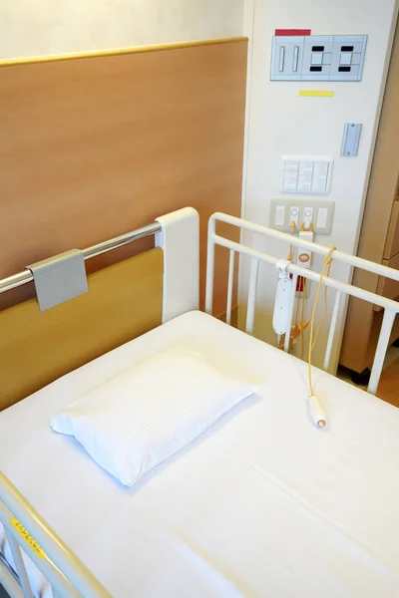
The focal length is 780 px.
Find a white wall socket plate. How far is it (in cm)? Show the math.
Location: (301, 214)
Opposite edges: (270, 213), (333, 215)
Span in the image = sqrt((333 - 270)^2 + (215 - 213)^2) = 63 px
Actual span ≈ 20.5 cm
Distance from the camera = focal length * actual span / span in the image = 780 * 20.5 / 63 = 253.8 cm
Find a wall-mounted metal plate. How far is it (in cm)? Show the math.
Location: (318, 58)
Opposite edges: (271, 60), (364, 56)
Span in the image = sqrt((364 - 271)^2 + (60 - 56)^2) = 93 px
Actual span ≈ 27.6 cm
Distance from the camera = focal length * actual span / span in the image = 780 * 27.6 / 93 = 231.5 cm
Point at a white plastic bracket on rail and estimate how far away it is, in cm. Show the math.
Location: (180, 261)
Opposite edges: (179, 315), (181, 209)
Span in the image = sqrt((181 - 179)^2 + (315 - 209)^2) = 106 px
Actual span ≈ 32.4 cm
Distance from the camera = focal length * actual span / span in the image = 780 * 32.4 / 106 = 238.4 cm
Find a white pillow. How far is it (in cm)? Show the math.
Location: (151, 411)
Opposite edges: (79, 441), (248, 377)
Span in the image = sqrt((248 - 79)^2 + (441 - 377)^2) = 181 px
Actual span ≈ 46.0 cm
Distance from the camera = focal length * actual span / span in the image = 780 * 46.0 / 181 = 198.2 cm
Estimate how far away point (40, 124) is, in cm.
196.8
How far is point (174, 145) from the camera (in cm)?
230.8
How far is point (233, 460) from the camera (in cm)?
193.8
